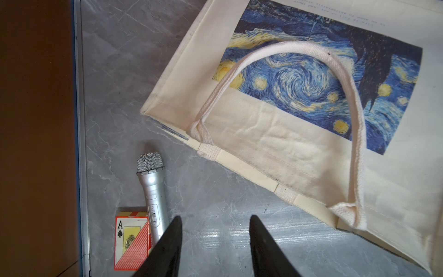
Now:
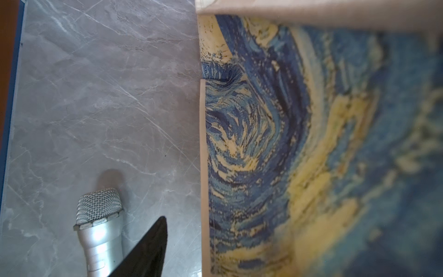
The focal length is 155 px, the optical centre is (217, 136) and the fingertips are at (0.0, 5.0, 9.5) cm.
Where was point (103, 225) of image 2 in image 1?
[154, 173]
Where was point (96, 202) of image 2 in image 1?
[149, 159]
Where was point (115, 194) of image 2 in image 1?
[159, 156]
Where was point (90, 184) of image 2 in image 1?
[140, 148]
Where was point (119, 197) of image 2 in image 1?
[161, 158]
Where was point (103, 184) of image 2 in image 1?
[149, 149]
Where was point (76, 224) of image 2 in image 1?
[138, 171]
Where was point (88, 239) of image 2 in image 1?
[146, 181]
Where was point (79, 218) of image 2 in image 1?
[140, 168]
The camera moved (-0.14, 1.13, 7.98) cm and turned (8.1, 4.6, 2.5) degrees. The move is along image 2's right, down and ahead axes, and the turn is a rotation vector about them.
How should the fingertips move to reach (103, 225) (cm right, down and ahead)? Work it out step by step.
Same point in image 1: (154, 173)
Lens distortion: small
Without the rotation = (154, 173) rotated by (-8.1, -4.6, -2.5) degrees = (138, 202)
Disparity in x = 138 - 103 = 35 px
Pixels from centre = 138 - 217 = -79 px
Depth = (focal length * move right - pixels from centre * move ahead) / disparity = (155 * (-0.14) - (-79) * 7.98) / 35 = (-21.7 - (-630.42)) / 35 = 608.72 / 35 = 17.4 cm
Right of the camera ≈ -12.8 cm
Down from the camera ≈ 9.4 cm
Offset = (right, down, depth) - fingertips = (-12.8, 9.4, 17.4) - (0.0, 5.0, 9.5) = (-12.8, 4.4, 7.9) cm
Is that point where the fingertips would close? no
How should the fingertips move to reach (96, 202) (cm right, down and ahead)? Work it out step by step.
Same point in image 1: (149, 159)
Lens distortion: small
Without the rotation = (149, 159) rotated by (-8.1, -4.6, -2.5) degrees = (133, 187)
Disparity in x = 133 - 96 = 37 px
Pixels from centre = 133 - 217 = -84 px
Depth = (focal length * move right - pixels from centre * move ahead) / disparity = (155 * (-0.14) - (-84) * 7.98) / 37 = (-21.7 - (-670.32)) / 37 = 648.62 / 37 = 17.5 cm
Right of the camera ≈ -13.7 cm
Down from the camera ≈ 7.0 cm
Offset = (right, down, depth) - fingertips = (-13.7, 7.0, 17.5) - (0.0, 5.0, 9.5) = (-13.7, 2.0, 8.0) cm
Is that point where the fingertips would close? no
